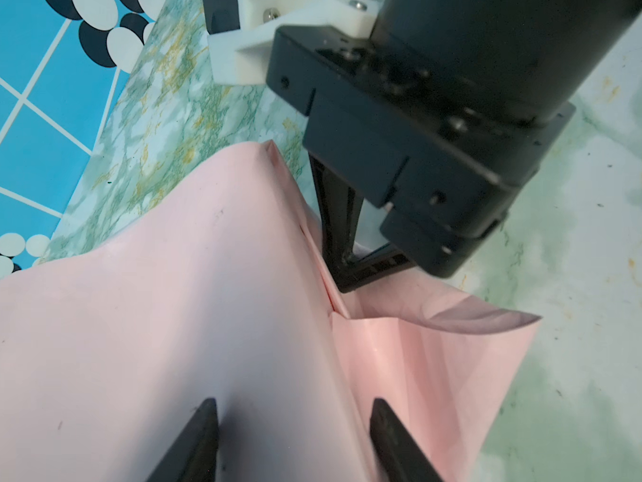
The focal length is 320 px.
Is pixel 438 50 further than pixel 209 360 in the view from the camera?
No

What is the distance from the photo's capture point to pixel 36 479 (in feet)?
0.329

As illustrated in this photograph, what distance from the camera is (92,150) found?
0.385 metres

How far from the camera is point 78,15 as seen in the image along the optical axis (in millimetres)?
358

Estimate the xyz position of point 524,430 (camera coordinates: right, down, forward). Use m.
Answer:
(0.075, 0.067, 0.130)

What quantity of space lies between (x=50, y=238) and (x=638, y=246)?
0.501m

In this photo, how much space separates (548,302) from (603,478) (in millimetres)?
56

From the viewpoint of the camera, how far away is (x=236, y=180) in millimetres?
125

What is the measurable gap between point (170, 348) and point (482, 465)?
125mm

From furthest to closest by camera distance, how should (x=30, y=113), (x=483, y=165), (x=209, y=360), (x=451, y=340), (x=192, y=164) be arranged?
(x=30, y=113) → (x=192, y=164) → (x=451, y=340) → (x=209, y=360) → (x=483, y=165)

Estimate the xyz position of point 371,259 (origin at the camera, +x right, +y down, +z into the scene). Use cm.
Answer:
(2.0, 0.7, 13.5)

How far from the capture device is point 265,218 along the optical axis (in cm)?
11.5

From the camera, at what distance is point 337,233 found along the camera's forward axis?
0.444ft

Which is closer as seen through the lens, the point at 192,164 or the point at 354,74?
the point at 354,74

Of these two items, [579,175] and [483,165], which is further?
[579,175]

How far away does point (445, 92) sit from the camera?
0.240 ft

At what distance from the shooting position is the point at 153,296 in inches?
4.88

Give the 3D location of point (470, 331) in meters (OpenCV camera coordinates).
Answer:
(0.060, 0.034, 0.137)

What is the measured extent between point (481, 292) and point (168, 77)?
0.363m

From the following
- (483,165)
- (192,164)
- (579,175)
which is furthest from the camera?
(192,164)

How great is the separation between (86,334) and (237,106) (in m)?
0.209

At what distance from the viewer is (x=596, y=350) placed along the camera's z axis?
130 mm

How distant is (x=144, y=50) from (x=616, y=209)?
1.600ft
